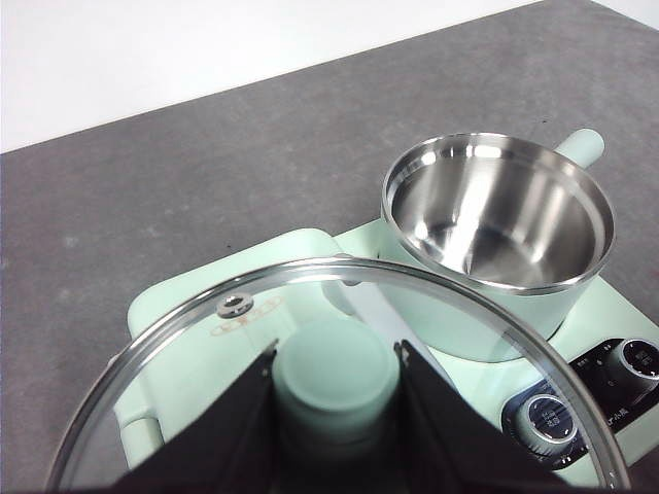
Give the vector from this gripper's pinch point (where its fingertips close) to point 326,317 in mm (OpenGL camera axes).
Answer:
(-6, -1, -83)

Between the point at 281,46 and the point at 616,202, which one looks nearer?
the point at 616,202

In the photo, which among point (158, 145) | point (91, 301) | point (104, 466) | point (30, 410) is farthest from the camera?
point (158, 145)

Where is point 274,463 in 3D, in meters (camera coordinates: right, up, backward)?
(-0.015, -0.051, -0.110)

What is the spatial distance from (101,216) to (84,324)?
0.14 meters

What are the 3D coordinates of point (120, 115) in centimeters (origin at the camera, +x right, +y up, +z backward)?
(-29.2, 17.8, -63.5)

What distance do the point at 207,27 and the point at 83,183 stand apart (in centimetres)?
25.7

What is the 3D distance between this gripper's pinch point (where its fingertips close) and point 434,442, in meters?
0.04

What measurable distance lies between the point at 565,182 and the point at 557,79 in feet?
1.43

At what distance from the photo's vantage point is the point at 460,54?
2.476 ft

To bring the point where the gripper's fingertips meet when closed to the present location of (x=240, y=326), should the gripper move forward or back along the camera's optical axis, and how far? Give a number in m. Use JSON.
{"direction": "forward", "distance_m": 0.059}

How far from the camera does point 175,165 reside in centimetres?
57.4

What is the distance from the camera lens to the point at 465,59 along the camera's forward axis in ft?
2.44

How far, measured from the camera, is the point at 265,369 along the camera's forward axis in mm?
104

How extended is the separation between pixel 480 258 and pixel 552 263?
0.06m

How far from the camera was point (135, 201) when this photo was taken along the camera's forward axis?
0.53m

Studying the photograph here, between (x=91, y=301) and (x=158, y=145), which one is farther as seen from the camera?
(x=158, y=145)

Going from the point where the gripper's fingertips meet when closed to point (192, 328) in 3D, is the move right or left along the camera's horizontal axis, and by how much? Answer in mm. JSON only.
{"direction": "left", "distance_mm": 53}

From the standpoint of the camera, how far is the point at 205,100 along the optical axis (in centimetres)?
66.9

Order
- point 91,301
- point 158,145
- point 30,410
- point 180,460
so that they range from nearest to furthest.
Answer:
point 180,460
point 30,410
point 91,301
point 158,145

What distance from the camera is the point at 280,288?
0.19 metres

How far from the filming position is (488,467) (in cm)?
7.0

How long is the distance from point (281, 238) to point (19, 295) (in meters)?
0.27

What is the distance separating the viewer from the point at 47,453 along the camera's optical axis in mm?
351

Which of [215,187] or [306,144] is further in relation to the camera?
[306,144]

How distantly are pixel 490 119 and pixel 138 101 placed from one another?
1.565 ft

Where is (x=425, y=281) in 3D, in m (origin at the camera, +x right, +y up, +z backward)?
(0.035, -0.013, -0.184)
